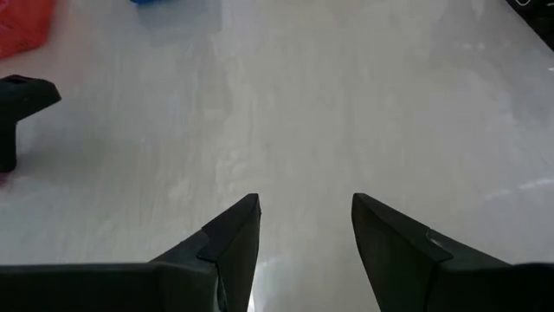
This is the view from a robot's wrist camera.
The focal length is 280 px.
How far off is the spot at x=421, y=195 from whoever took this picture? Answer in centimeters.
Close to 21.3 centimeters.
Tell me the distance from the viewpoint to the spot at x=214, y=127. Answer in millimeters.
Close to 268 millimeters.
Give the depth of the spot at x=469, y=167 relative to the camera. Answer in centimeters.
21.8 centimeters, roughly.
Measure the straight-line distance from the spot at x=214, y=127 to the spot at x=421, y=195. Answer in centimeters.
That's roughly 18.8 centimeters.
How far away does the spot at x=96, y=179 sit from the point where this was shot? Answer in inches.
Roughly 10.3 inches.
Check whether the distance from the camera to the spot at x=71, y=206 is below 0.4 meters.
Yes
